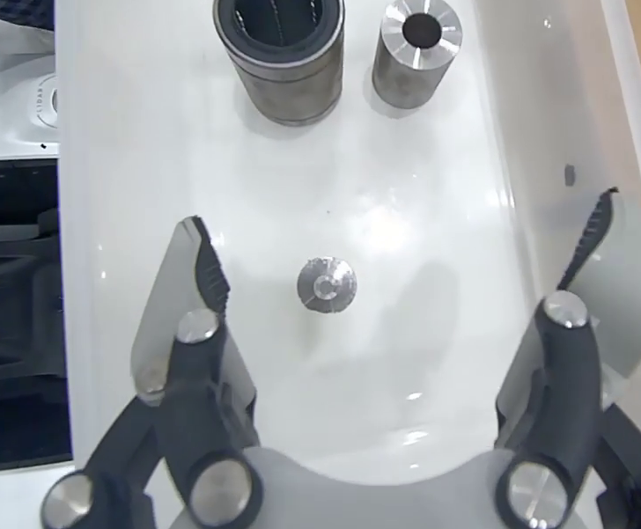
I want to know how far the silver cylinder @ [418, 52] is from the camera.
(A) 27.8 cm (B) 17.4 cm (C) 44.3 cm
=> (B) 17.4 cm
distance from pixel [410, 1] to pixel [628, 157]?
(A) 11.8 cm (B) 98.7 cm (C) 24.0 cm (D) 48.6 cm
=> (A) 11.8 cm
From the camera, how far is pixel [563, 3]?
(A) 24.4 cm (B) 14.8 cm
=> (B) 14.8 cm
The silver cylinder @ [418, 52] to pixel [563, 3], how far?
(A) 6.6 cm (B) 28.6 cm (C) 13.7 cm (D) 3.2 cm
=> (A) 6.6 cm
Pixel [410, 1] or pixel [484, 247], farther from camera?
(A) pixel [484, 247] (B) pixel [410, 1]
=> (A) pixel [484, 247]
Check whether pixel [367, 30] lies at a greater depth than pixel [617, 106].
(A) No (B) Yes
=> (B) Yes
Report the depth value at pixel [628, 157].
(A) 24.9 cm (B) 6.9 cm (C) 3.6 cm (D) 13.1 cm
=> (D) 13.1 cm
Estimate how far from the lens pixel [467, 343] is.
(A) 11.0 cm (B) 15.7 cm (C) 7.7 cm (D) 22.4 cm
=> (D) 22.4 cm
